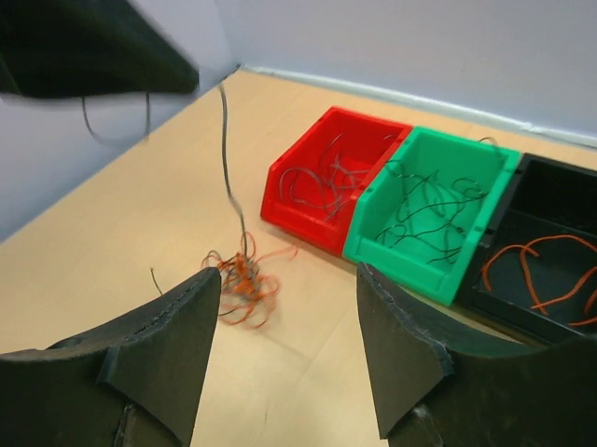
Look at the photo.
Input: Has the surface at (94, 264) got more than 80 cm of space between it and the camera?
(A) No
(B) Yes
Output: A
Input: The surface at (105, 240) farther than the glossy red bin at pixel (298, 219) by?
(A) 9 cm
(B) 4 cm
Output: A
Input: Please compute the straight-line distance between the glossy red bin at pixel (298, 219) and the surface at (94, 264).
(A) 29 cm
(B) 15 cm
(C) 117 cm
(D) 58 cm
Output: A
